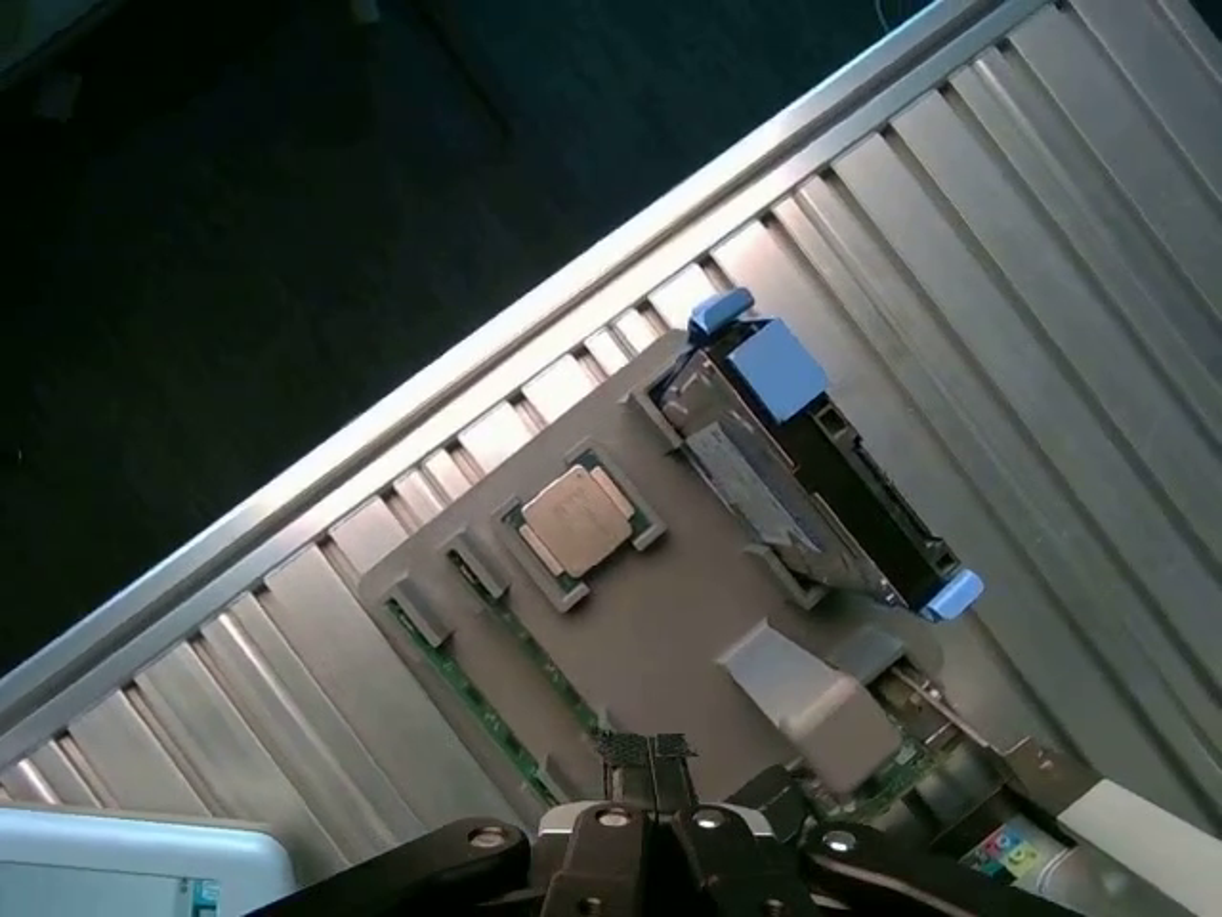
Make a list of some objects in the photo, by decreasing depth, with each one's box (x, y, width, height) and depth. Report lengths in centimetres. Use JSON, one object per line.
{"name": "cpu processor", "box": [521, 466, 113, 111], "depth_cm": 35.7}
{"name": "green ram module", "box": [447, 550, 154, 184], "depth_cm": 35.4}
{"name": "green ram module", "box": [388, 600, 170, 204], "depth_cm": 34.8}

